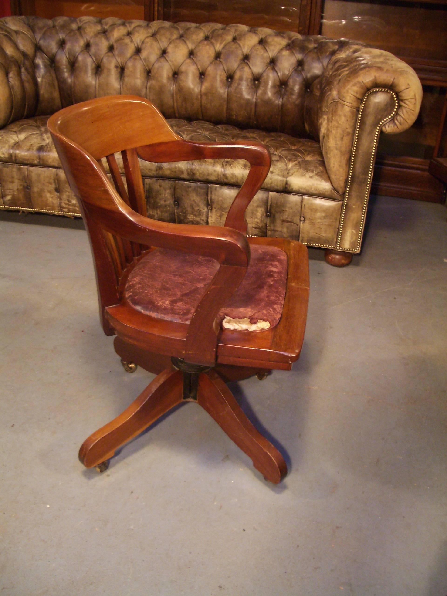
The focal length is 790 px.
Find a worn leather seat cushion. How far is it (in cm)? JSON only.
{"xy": [194, 275], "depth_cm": 178.2}
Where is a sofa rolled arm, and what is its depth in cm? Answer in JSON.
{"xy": [351, 99], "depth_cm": 258.5}
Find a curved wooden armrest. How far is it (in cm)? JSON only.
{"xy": [174, 235], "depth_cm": 150.2}
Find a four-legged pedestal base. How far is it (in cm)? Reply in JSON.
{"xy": [170, 396], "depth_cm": 189.8}
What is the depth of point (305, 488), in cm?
184.0
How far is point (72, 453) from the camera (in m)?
1.90
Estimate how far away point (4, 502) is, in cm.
177.0
